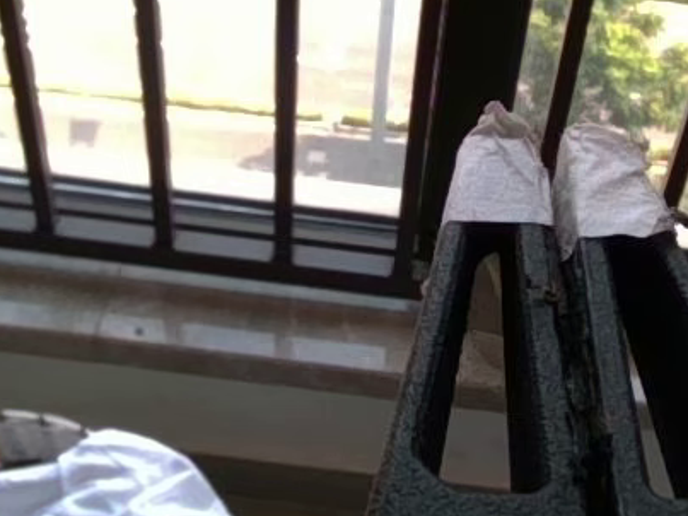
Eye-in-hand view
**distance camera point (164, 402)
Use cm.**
125.2 cm

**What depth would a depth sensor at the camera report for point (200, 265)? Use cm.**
119.8 cm

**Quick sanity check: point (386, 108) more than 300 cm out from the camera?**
no

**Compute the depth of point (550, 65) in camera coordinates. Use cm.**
100.6 cm

